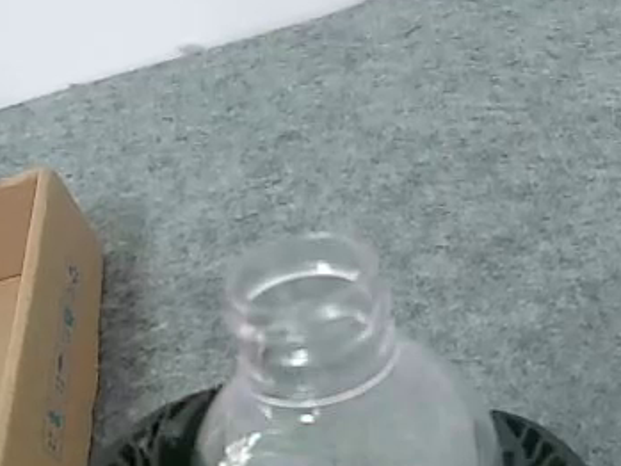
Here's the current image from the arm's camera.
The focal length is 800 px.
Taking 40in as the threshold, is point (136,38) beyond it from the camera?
no
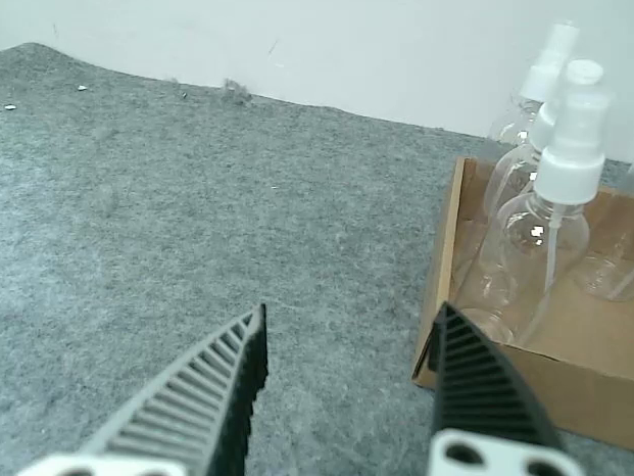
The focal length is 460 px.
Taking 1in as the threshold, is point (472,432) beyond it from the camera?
yes
